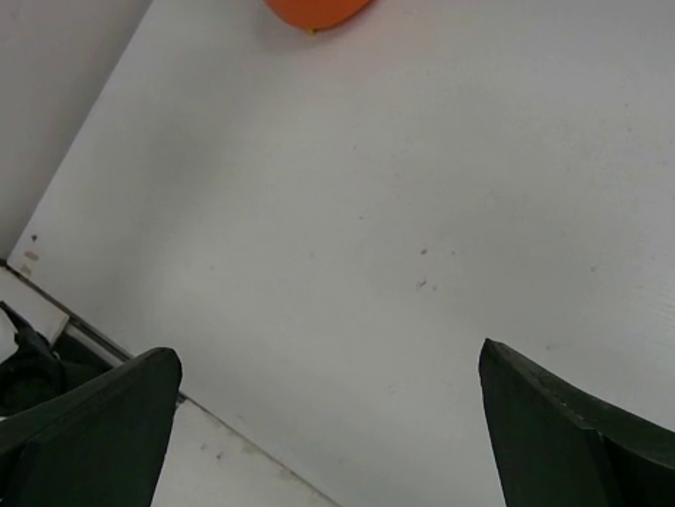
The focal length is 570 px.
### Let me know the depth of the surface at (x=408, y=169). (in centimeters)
49.9

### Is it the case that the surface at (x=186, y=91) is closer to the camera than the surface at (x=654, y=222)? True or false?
false

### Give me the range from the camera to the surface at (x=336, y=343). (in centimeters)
47.3

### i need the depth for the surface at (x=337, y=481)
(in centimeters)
43.0

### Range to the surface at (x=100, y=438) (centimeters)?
10.1

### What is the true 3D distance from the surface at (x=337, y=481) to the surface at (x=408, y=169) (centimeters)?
26.6

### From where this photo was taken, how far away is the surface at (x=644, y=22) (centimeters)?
44.4

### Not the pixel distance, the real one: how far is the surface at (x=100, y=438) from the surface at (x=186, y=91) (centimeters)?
63.4

